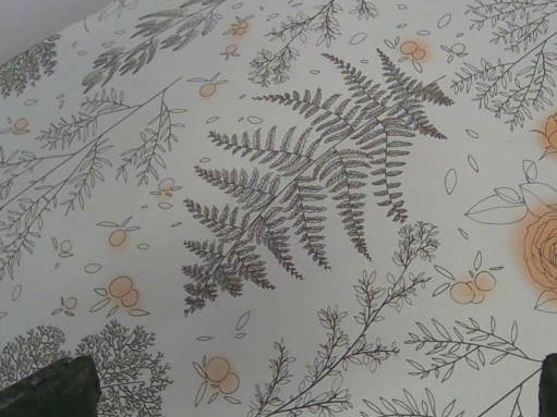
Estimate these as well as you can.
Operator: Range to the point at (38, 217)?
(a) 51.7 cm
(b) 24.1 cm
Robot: b
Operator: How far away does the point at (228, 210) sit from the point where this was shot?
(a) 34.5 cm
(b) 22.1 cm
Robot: b
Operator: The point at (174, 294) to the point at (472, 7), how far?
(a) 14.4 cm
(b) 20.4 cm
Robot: b
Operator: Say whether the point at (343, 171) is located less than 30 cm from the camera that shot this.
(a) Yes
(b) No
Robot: a
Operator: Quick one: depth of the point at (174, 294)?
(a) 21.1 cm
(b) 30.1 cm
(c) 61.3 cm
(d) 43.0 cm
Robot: a
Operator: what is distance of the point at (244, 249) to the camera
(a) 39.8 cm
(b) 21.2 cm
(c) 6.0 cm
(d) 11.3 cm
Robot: b
